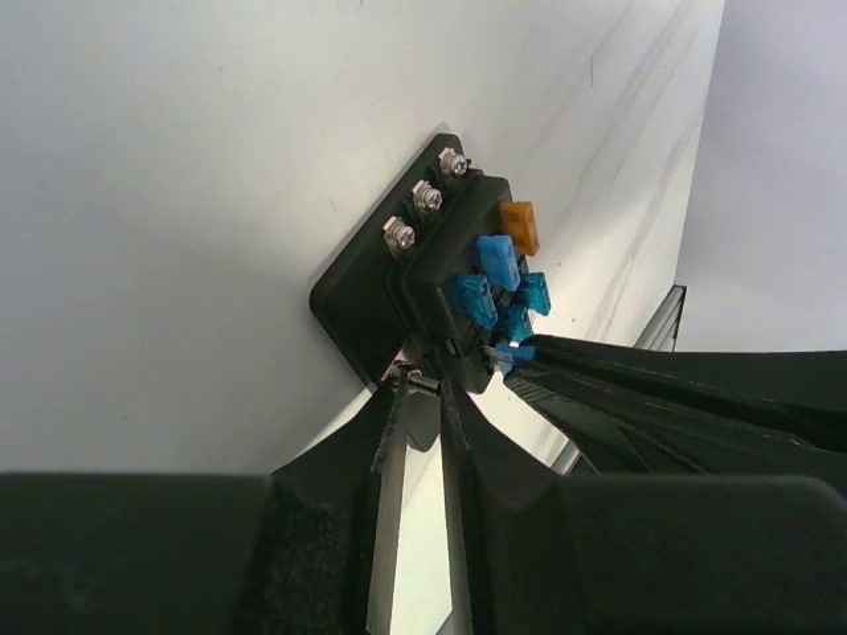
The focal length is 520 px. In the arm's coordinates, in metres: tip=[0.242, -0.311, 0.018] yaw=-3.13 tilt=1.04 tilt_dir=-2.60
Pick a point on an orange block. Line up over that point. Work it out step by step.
Orange block: at (516, 214)
Spot straight below the gripper: (389, 377)
Gap right in the picture ≈ 0.032 m
Gap up in the picture ≈ 0.045 m
Picture right, in the arm's axes = (cos(yaw), sin(yaw)) = (cos(-3.13), sin(-3.13)) = (-1.000, -0.012)
Picture up, in the arm's axes = (-sin(yaw), cos(yaw)) = (0.012, -1.000)
Move = gap right * picture right + gap up * picture up = 0.032 * (-1.000, -0.012) + 0.045 * (0.012, -1.000) = (-0.031, -0.045) m
Goal = tip + move = (0.242, -0.311) + (-0.031, -0.045) = (0.211, -0.356) m
Distance to move = sqrt((-0.031)^2 + (-0.045)^2) = 0.055 m
Lined up before the move (within 0.02 m)? 0.055 >= 0.02, so no
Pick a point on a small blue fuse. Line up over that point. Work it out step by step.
Small blue fuse: at (474, 290)
Spot straight below the gripper: (389, 377)
Gap right in the picture ≈ 0.011 m
Gap up in the picture ≈ 0.028 m
Picture right, in the arm's axes = (cos(yaw), sin(yaw)) = (cos(-3.13), sin(-3.13)) = (-1.000, -0.012)
Picture up, in the arm's axes = (-sin(yaw), cos(yaw)) = (0.012, -1.000)
Move = gap right * picture right + gap up * picture up = 0.011 * (-1.000, -0.012) + 0.028 * (0.012, -1.000) = (-0.011, -0.028) m
Goal = tip + move = (0.242, -0.311) + (-0.011, -0.028) = (0.231, -0.339) m
Distance to move = sqrt((-0.011)^2 + (-0.028)^2) = 0.030 m
Lined up before the move (within 0.02 m)? 0.030 >= 0.02, so no
